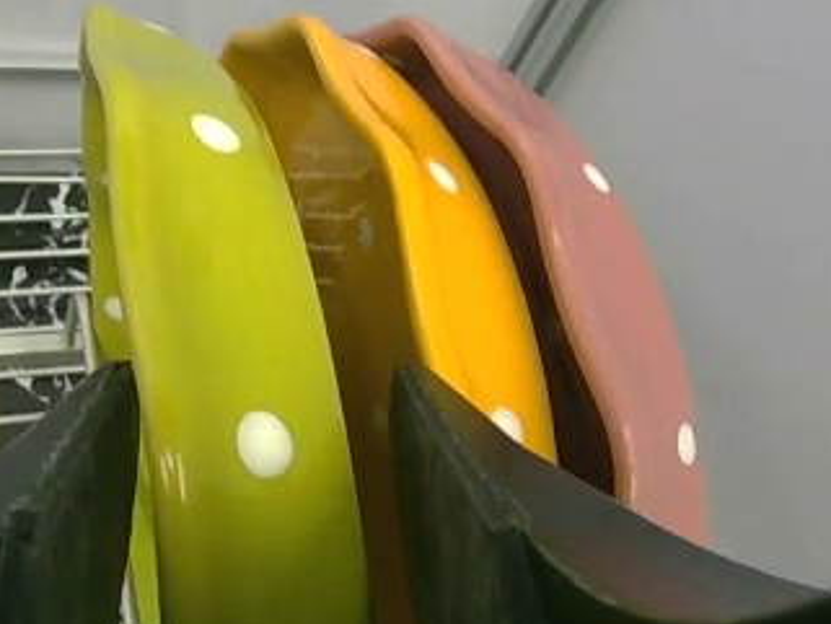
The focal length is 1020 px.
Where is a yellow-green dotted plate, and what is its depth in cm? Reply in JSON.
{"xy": [203, 286], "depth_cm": 12.6}
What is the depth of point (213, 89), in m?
0.15
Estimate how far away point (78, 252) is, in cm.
58.4
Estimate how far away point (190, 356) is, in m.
0.12
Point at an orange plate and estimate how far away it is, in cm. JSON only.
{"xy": [415, 278], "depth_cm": 15.5}
